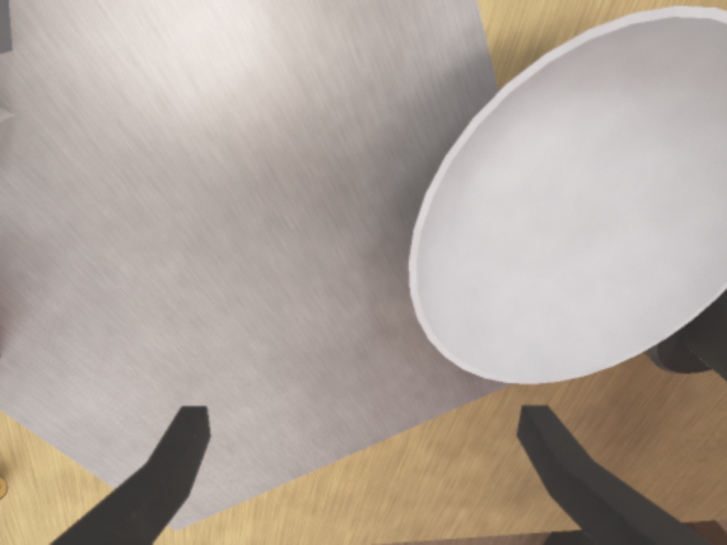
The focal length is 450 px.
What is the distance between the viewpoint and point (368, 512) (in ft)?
1.126

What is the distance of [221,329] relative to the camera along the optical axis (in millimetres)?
225

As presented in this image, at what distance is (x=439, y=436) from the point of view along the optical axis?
1.019ft

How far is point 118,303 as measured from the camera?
20.5 centimetres

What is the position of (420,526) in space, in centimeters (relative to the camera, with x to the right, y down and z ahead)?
(4.5, 20.4, 36.9)

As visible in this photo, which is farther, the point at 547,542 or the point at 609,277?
the point at 547,542

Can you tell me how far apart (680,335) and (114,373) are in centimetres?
31.2

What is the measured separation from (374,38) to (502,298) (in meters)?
0.141

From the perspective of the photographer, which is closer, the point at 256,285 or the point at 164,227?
the point at 164,227

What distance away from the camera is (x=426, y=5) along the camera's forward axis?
168 millimetres

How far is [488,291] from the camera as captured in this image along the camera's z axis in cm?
23.8

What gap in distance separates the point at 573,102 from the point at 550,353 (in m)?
0.124

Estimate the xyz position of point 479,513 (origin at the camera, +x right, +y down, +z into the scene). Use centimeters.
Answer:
(9.4, 19.7, 37.7)

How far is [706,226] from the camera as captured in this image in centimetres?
22.6

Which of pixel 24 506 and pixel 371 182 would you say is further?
pixel 24 506

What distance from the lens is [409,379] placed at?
0.273m

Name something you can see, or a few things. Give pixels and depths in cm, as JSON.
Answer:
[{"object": "bowl", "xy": [608, 194], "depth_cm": 22.6}]

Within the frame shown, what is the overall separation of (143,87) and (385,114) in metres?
0.093
